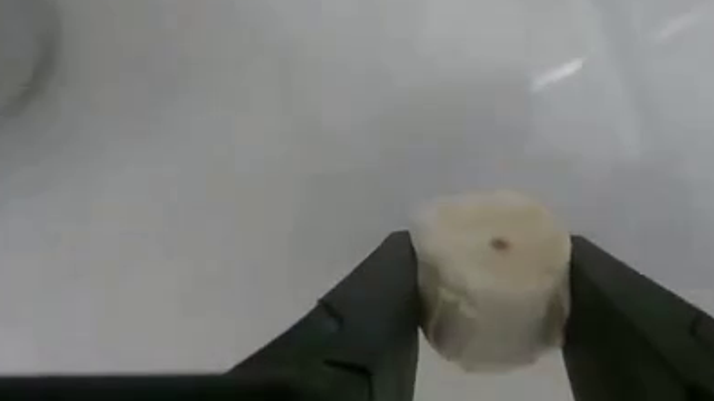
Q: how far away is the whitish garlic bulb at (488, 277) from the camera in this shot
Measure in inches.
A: About 3.6 in.
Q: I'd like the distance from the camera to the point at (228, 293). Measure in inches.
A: 6.7 in.
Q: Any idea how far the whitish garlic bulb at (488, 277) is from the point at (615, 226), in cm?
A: Roughly 7.2 cm.
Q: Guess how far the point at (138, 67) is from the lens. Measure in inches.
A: It's about 6.5 in away.
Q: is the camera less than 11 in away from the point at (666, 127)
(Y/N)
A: Y
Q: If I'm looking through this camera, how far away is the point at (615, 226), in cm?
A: About 14.5 cm from the camera.
